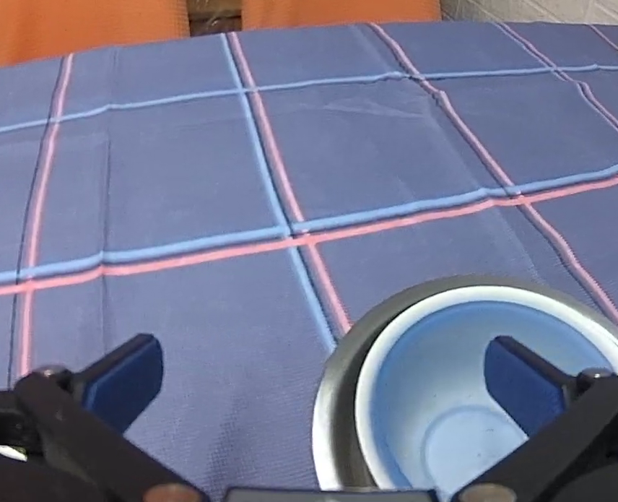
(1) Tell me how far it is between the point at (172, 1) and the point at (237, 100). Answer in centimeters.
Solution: approximately 49 centimeters
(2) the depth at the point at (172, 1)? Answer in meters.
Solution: approximately 0.77 meters
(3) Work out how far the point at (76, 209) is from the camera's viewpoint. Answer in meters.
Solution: approximately 0.31 meters
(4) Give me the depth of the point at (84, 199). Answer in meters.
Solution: approximately 0.31 meters
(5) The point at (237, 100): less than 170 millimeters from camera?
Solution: no
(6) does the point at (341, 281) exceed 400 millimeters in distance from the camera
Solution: no
